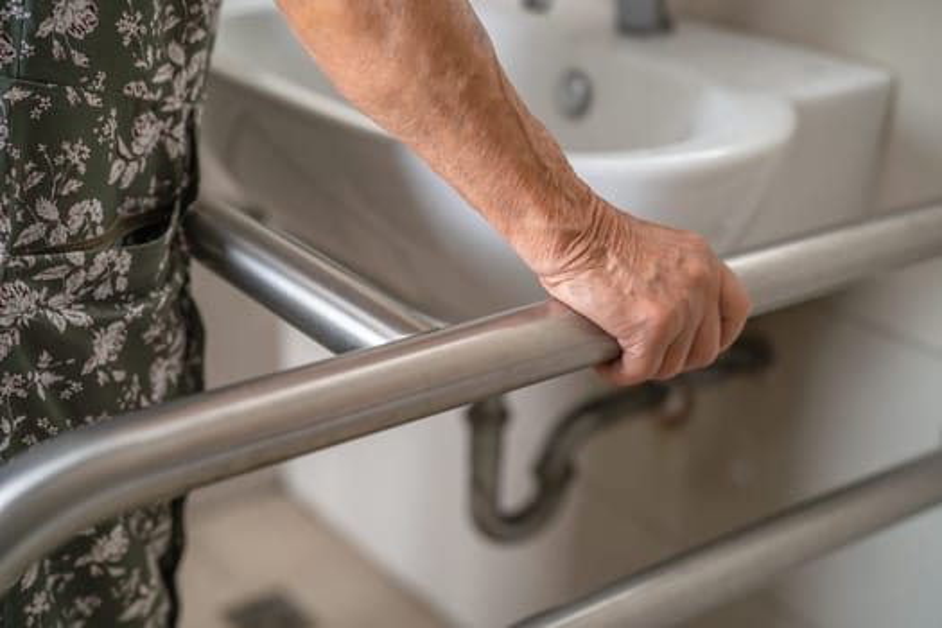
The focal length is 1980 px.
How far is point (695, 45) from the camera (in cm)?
157.4
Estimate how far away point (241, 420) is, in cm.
95.6
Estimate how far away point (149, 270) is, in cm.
117.8
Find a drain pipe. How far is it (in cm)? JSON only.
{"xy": [573, 436], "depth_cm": 173.1}
